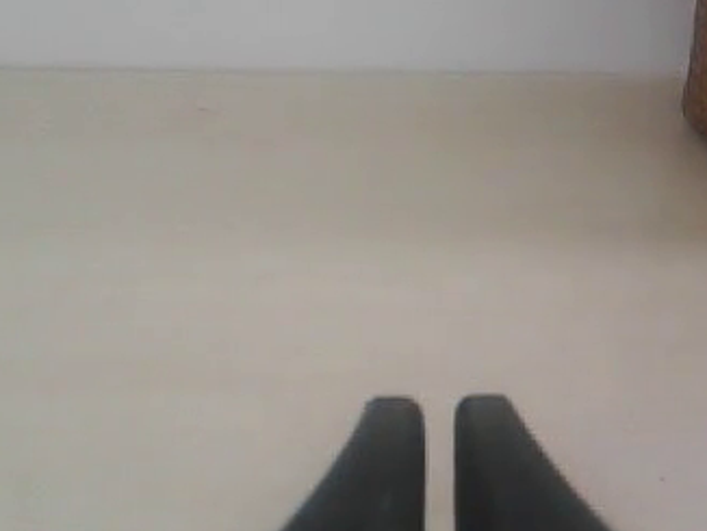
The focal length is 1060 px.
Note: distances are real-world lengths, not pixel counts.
The vector from the spot at pixel (443,408) to the spot at pixel (68,5) has a length of 0.384 m.
The distance from the camera to the spot at pixel (68,5) comes out to 0.660 m.
The distance of the spot at pixel (181,239) from the spot at pixel (402,154) is about 0.139 m.
Between the spot at pixel (402,154) and the spot at pixel (146,298), the greater distance from the camera belongs to the spot at pixel (402,154).
In terms of distance to the camera, between the spot at pixel (90,376) and the spot at pixel (181,239) the larger belongs to the spot at pixel (181,239).
The spot at pixel (443,408) is at a depth of 0.417 m.
